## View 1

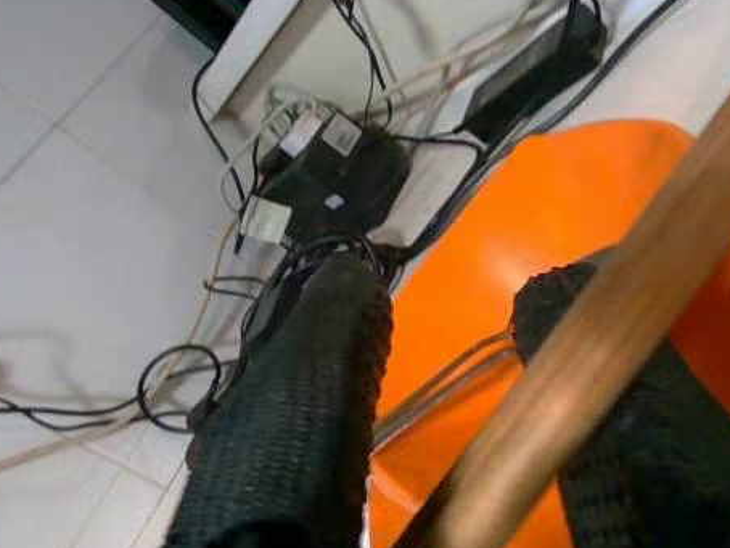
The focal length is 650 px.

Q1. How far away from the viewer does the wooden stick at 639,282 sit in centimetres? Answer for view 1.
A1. Around 7.0cm.

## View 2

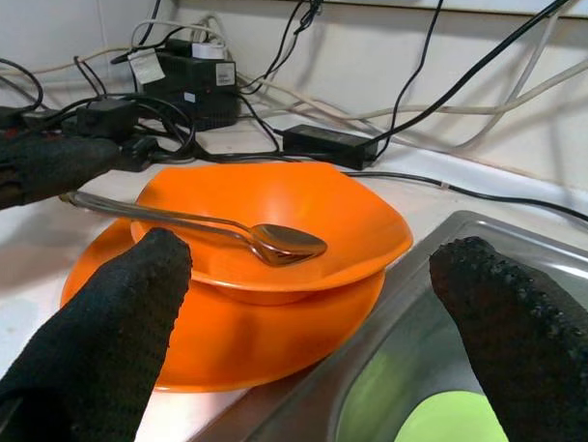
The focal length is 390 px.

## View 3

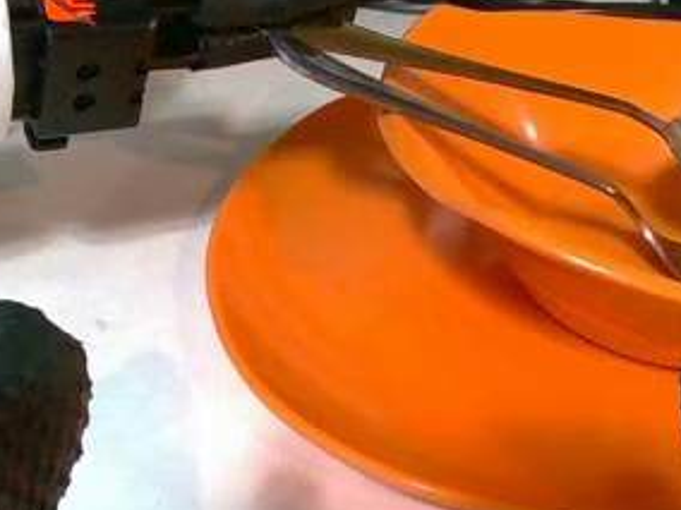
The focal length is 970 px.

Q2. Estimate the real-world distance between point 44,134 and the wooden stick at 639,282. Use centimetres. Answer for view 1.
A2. Around 82.3cm.

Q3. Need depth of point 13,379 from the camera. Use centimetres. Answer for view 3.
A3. Around 8.3cm.

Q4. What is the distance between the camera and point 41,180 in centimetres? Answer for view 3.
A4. Around 34.3cm.

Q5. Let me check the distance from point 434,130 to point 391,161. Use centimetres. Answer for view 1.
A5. Around 7.0cm.

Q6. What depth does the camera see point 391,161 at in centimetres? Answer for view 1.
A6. Around 70.1cm.

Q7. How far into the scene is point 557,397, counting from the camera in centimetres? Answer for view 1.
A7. Around 6.8cm.

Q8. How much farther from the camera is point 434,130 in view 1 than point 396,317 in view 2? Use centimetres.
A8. 36.7cm.

